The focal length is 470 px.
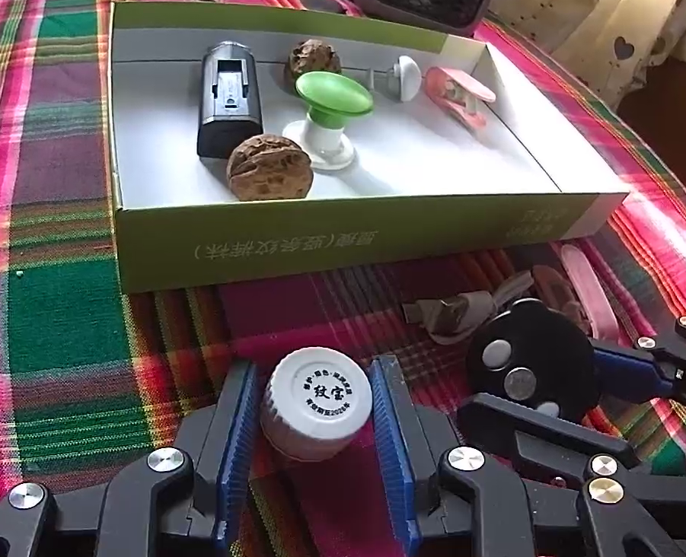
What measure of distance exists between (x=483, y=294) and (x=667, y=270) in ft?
0.625

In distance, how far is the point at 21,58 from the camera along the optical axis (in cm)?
18.2

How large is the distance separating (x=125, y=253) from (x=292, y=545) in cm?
8.8

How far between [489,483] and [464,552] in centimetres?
1.3

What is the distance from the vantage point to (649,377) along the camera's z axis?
12.9 centimetres

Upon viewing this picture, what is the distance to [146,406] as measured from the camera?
114 mm

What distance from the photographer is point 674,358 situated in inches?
5.08

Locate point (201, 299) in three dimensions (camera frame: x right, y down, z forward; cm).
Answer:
(-4.3, 0.7, 14.0)

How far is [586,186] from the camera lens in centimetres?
23.6

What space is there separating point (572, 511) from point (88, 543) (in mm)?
84

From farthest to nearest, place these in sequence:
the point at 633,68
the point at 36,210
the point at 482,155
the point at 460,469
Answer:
the point at 633,68 > the point at 482,155 > the point at 36,210 > the point at 460,469

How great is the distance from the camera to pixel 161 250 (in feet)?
0.392

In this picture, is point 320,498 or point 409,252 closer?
point 320,498

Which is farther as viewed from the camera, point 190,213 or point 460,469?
point 190,213

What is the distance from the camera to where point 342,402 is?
0.113 metres

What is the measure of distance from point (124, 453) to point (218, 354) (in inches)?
1.58

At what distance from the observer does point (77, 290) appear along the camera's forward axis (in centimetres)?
12.6

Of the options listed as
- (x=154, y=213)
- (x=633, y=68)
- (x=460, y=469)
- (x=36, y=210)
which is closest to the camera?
(x=460, y=469)

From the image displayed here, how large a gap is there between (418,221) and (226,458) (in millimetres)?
100

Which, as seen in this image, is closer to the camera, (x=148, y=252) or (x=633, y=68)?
(x=148, y=252)

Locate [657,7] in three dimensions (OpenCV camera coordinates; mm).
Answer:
(649, -528, 671)

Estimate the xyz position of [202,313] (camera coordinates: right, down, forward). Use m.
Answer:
(-0.042, 0.011, 0.137)

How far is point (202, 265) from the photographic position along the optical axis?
13.1 cm
